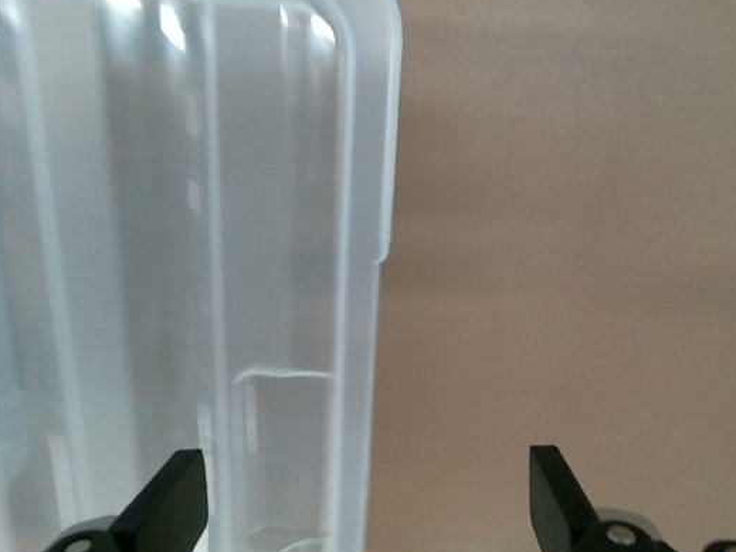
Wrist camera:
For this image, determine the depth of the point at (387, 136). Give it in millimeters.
Approximately 188 mm
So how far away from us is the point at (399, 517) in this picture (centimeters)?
Approximately 45.5 cm
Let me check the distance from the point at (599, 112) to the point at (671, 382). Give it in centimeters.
Approximately 20.6 cm
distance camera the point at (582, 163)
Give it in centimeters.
Approximately 34.6 cm
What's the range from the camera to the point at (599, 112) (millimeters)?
Approximately 334 mm
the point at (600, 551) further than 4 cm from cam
Yes
